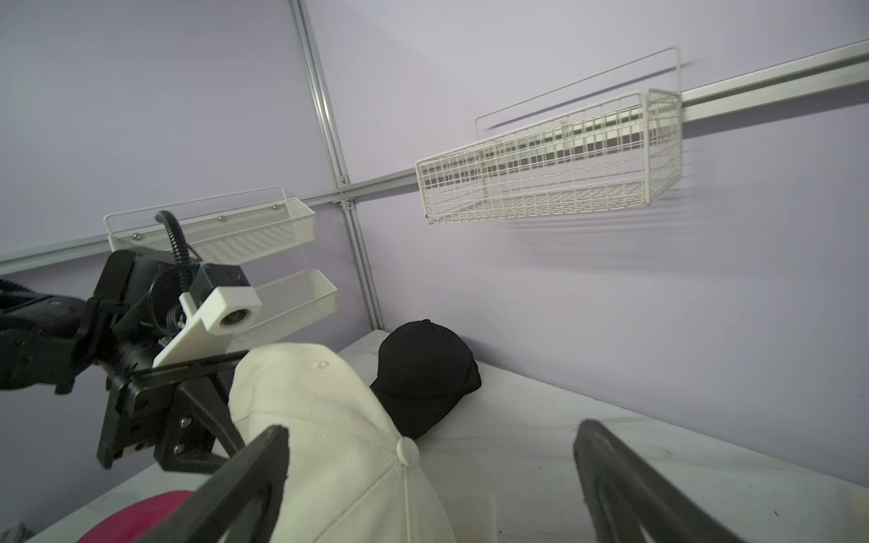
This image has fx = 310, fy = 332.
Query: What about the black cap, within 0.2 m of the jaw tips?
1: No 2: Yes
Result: 1: No
